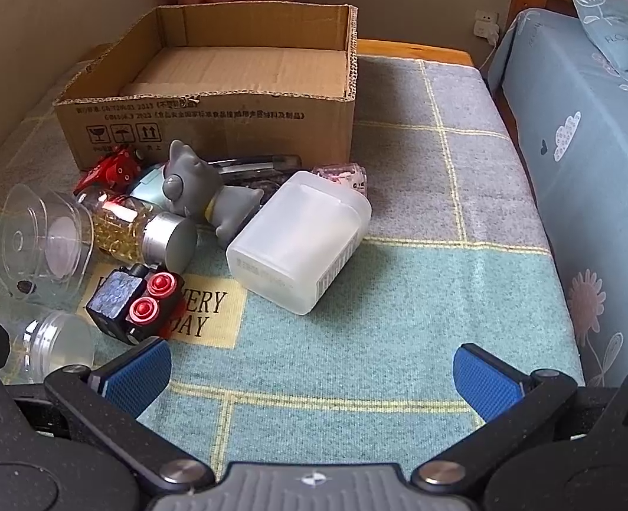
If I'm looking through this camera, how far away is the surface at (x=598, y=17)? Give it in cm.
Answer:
The depth is 89.4 cm.
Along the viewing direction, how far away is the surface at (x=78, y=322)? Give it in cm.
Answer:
23.9 cm.
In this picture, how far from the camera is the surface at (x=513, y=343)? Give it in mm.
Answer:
Looks like 263 mm.
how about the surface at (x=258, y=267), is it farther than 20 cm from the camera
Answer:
Yes
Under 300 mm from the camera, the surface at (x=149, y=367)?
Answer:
Yes
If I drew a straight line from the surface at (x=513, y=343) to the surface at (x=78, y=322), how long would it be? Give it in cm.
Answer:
That's roughly 27.6 cm.
